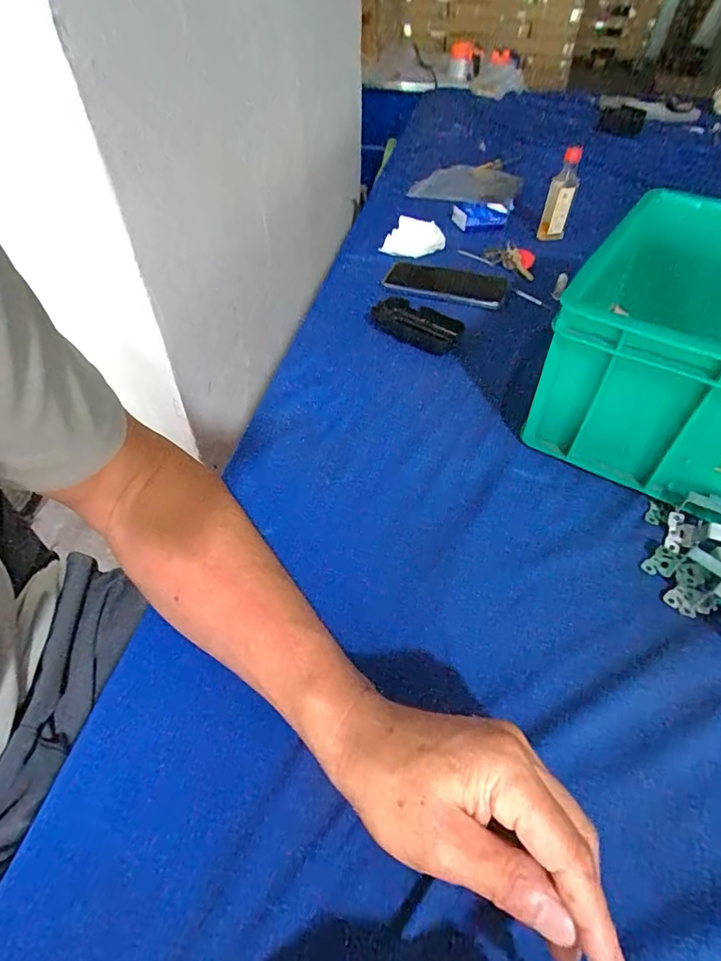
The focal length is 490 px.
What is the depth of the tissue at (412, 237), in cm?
73.0
